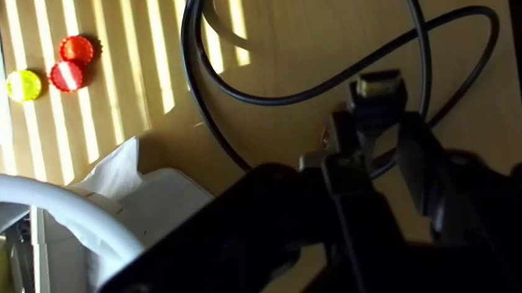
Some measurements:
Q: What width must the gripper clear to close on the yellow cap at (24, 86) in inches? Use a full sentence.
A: The yellow cap at (24, 86) is roughly 1.3 in across.
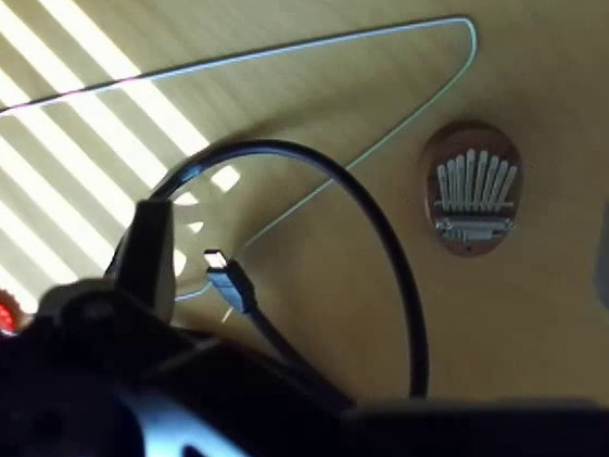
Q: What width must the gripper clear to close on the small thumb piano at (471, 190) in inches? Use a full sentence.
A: The small thumb piano at (471, 190) is roughly 1.9 in across.
